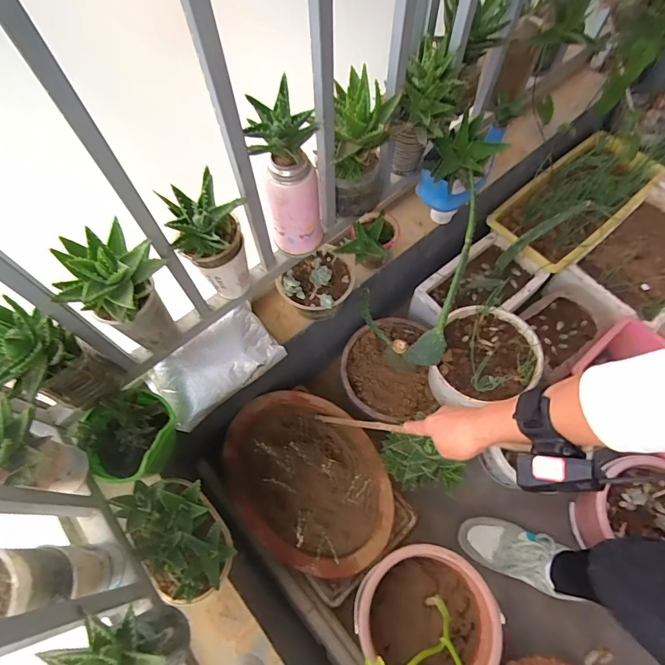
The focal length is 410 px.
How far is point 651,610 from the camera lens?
47.9 centimetres

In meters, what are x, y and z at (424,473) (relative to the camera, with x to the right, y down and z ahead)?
(0.162, 0.248, 0.725)

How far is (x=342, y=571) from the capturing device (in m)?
0.72

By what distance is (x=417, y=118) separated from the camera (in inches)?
24.53

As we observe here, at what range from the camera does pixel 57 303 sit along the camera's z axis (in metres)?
0.46

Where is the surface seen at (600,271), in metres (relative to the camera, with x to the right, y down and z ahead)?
(0.651, -0.149, 1.003)

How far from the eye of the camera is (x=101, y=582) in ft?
1.55

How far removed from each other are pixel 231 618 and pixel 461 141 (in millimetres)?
820

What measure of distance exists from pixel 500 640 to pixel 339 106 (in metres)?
0.83

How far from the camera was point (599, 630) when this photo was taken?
0.76 meters

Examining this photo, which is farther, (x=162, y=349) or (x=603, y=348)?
(x=603, y=348)

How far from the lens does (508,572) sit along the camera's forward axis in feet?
2.59

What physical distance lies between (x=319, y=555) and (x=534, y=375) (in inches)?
19.05

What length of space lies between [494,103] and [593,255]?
44.7 centimetres

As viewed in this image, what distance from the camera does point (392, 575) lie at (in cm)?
70.1

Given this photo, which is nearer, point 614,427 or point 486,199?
point 614,427

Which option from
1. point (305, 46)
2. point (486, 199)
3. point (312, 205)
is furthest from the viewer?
point (486, 199)

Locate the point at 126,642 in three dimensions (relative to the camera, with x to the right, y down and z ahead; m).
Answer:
(-0.185, 0.278, 0.371)

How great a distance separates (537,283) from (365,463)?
563 millimetres

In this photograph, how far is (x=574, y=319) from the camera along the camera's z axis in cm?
96.4

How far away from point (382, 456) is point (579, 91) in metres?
1.11

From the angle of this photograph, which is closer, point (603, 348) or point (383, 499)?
point (383, 499)

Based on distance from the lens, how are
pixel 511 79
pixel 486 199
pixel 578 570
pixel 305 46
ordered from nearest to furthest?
pixel 305 46, pixel 578 570, pixel 511 79, pixel 486 199
